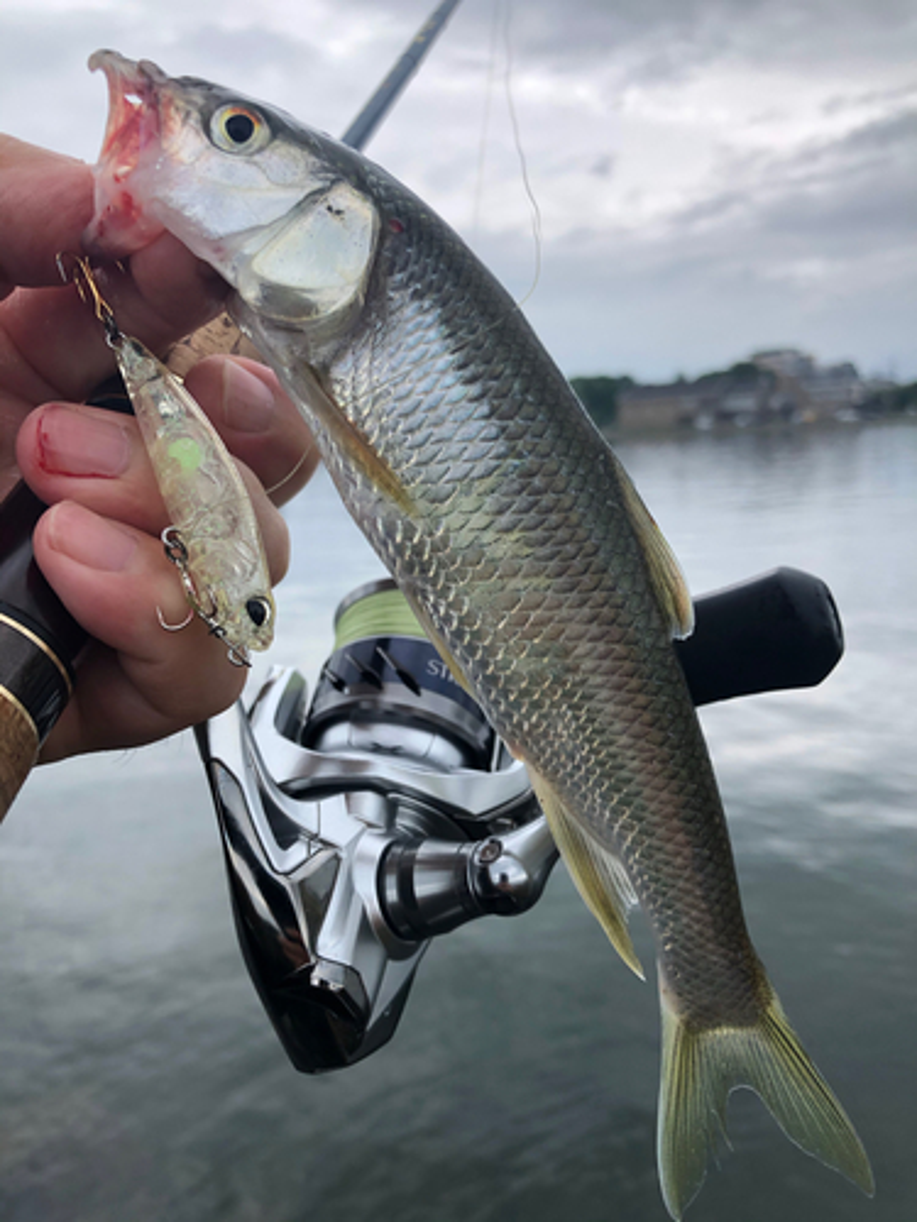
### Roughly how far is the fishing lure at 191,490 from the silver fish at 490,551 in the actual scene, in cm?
4.5 cm.

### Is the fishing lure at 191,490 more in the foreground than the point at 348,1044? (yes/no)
Yes.

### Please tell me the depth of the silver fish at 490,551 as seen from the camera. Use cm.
19.8 cm.

